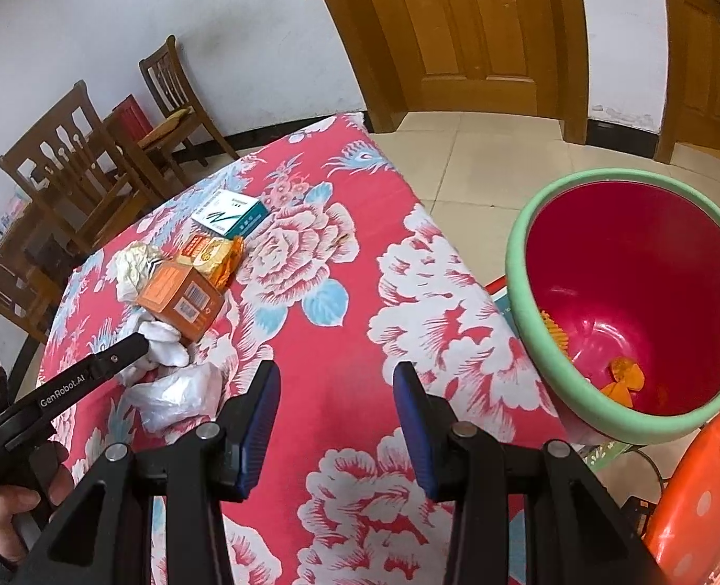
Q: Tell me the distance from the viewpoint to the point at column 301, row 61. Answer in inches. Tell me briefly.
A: Roughly 47.1 in.
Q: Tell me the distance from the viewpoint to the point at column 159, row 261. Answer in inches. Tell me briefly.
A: Roughly 10.4 in.
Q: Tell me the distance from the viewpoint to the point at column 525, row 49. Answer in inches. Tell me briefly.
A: Roughly 36.5 in.
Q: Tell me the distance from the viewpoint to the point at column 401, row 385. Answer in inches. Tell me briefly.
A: Roughly 4.2 in.
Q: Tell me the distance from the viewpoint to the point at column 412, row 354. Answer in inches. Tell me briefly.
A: Roughly 6.9 in.
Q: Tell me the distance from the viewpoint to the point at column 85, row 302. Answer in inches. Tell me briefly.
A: Roughly 13.5 in.
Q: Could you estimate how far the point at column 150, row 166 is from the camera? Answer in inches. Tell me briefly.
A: The point at column 150, row 166 sits about 45.9 in away.
